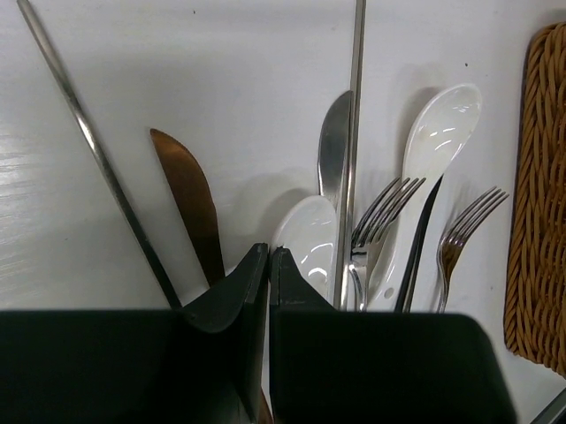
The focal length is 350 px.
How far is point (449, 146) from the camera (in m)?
0.196
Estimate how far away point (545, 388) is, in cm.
36.7
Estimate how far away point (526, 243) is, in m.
0.267
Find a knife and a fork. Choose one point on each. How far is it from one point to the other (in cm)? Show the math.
Knife: at (186, 177), depth ≈ 13.4 cm
Fork: at (453, 242), depth ≈ 23.4 cm
Difference across the image ≈ 15.6 cm
Depth difference = 23.4 − 13.4 = 10.0 cm
Distance = √(difference across the image² + depth difference²) = √(15.6² + 10.0²) = 18.5 cm
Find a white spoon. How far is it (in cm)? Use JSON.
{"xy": [443, 127], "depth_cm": 19.0}
